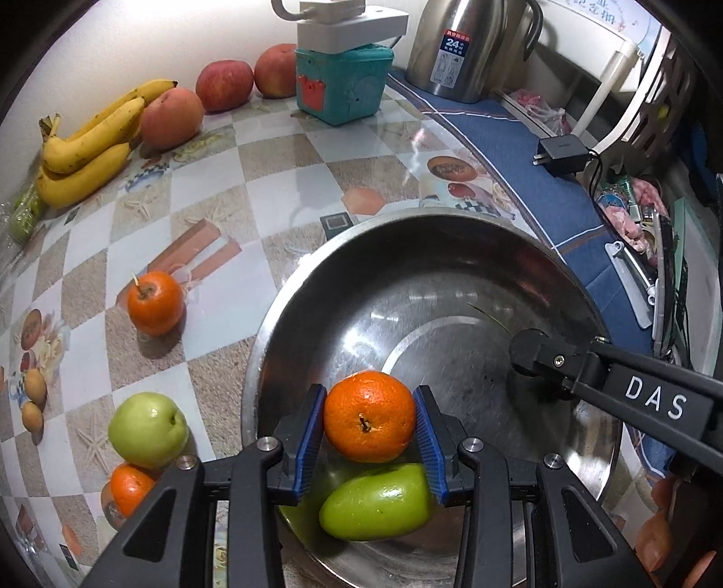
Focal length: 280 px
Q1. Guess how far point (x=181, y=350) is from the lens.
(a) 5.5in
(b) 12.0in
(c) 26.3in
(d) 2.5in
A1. a

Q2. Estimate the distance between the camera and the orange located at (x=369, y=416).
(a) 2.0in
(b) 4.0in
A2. b

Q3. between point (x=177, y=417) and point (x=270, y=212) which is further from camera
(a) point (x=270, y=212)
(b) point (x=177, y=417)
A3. a

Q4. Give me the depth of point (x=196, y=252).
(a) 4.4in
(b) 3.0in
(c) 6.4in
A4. c

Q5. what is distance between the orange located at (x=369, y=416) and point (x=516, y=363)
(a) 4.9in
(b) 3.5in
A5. b

